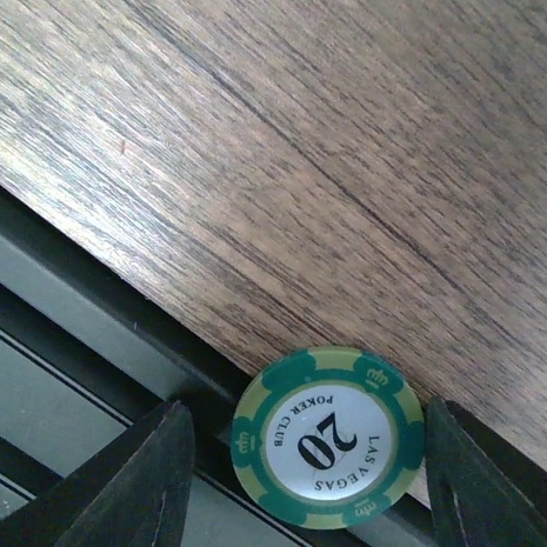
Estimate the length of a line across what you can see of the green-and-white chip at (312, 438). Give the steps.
Physical size ≈ 3.9 cm
Edges: (232, 438), (424, 438)
Apparent size = 424 - 232 = 192 px
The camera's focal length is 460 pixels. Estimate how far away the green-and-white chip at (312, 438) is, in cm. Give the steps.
Distance = focal length · physical size / apparent size = 460 · 3.9 / 192 = 9.3 cm
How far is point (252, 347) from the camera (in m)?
0.092
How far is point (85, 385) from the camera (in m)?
0.092
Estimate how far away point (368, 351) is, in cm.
9.2
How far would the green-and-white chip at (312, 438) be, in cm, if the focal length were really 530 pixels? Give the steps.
Distance = focal length · physical size / apparent size = 530 · 3.9 / 192 = 10.8 cm
